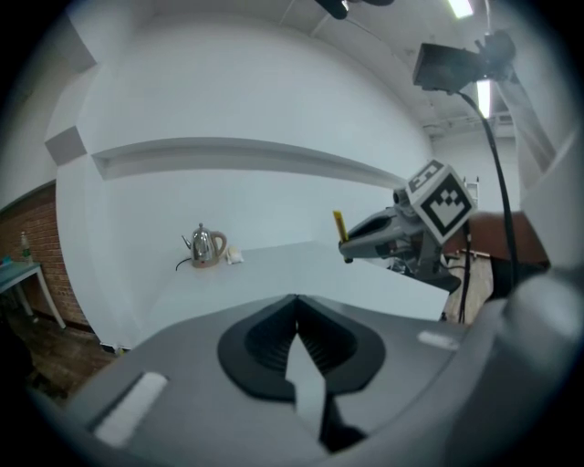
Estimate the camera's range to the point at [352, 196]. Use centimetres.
118.5cm

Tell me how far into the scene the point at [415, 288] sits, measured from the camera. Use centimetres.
38.7cm

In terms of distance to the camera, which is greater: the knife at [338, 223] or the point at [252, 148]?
the point at [252, 148]

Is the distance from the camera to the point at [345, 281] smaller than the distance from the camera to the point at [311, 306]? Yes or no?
no

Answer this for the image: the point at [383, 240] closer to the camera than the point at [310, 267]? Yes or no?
yes

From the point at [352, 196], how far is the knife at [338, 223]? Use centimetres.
113.8cm

